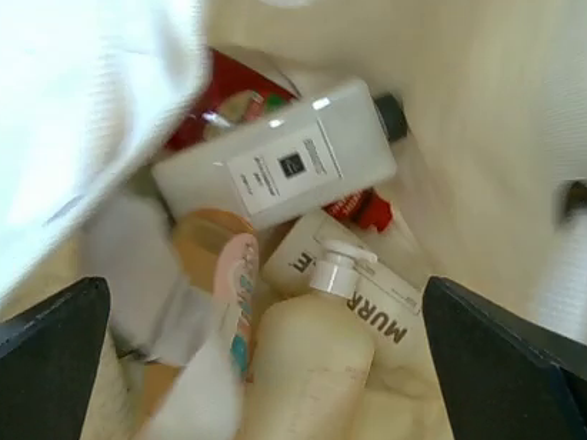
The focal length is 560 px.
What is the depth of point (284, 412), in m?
0.335
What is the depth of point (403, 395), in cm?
42.9
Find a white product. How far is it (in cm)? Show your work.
Location: (279, 167)
Endpoints: (267, 118), (305, 210)
Apparent span = √((305 - 267)² + (210 - 118)²) = 100 px
Real span ≈ 7.0 cm
Distance from the camera = focal length × real span / apparent span = 560 × 7.0 / 100 = 39.2 cm
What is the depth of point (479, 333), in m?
0.111
